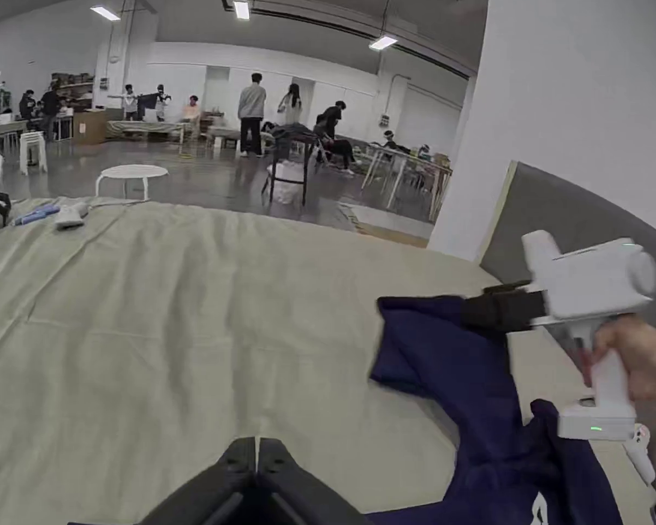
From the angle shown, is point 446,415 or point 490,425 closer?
point 490,425

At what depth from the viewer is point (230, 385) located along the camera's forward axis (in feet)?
0.95

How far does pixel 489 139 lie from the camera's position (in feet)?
3.85

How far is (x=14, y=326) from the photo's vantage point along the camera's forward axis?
24.1 cm

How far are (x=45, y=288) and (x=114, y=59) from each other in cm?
922.7

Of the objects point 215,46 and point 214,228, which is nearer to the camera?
point 214,228

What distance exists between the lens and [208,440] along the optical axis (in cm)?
22.4

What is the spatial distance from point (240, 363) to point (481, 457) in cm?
29.3

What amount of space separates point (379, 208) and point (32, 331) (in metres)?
4.12

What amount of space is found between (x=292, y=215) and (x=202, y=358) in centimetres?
249.2

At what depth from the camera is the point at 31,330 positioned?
0.816 feet

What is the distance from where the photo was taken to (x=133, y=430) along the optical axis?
203mm

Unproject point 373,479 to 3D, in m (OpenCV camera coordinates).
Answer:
(0.052, 0.194, 0.238)

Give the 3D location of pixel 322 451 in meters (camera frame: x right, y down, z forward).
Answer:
(0.002, 0.173, 0.253)

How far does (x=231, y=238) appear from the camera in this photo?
0.64m

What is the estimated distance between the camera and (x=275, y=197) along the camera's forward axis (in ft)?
9.79

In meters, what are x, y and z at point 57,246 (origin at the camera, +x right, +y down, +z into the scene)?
(-0.501, -0.054, 0.436)

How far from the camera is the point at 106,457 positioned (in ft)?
0.56

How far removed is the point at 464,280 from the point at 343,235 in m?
0.36

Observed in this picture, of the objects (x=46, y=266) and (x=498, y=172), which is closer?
(x=46, y=266)

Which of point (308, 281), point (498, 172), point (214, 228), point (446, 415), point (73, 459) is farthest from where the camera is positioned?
point (498, 172)

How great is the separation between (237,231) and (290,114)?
590.2 centimetres

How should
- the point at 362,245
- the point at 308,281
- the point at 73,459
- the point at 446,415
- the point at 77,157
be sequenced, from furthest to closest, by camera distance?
the point at 77,157 > the point at 362,245 > the point at 308,281 > the point at 446,415 > the point at 73,459
